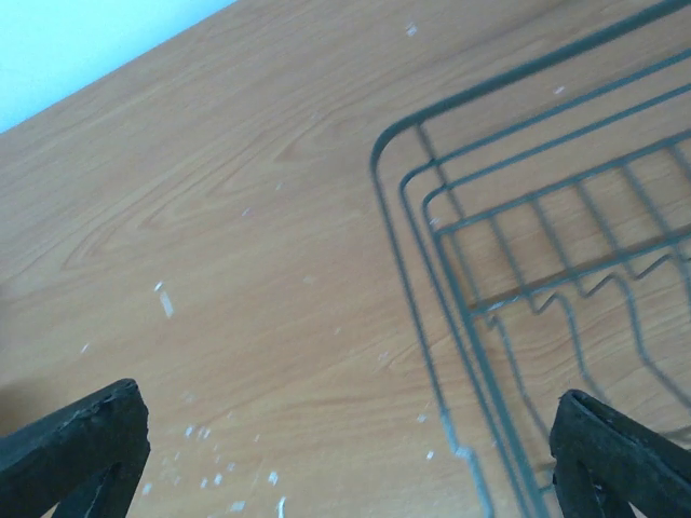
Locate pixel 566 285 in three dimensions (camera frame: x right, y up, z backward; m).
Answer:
(0.144, -0.019, -0.273)

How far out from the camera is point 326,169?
345 mm

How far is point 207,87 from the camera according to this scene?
15.98 inches

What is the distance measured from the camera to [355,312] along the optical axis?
0.31 metres

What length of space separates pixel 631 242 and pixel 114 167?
0.45 meters

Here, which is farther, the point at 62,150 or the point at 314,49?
the point at 62,150

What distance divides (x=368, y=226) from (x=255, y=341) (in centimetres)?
12.5

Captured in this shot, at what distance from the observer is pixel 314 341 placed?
1.032 ft

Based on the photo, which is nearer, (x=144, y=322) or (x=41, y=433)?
(x=41, y=433)

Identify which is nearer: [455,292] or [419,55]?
[455,292]

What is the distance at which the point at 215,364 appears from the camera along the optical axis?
33.4 centimetres

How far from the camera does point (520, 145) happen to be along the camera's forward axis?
0.994 feet

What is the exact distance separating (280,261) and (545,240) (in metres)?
0.20

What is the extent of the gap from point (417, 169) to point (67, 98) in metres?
0.41

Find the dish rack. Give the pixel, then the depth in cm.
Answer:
[518, 205], 29.4 cm

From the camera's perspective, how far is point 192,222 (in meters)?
0.37

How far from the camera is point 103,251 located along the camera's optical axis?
1.301 feet

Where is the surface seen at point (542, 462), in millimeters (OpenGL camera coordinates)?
(120, -125, -254)
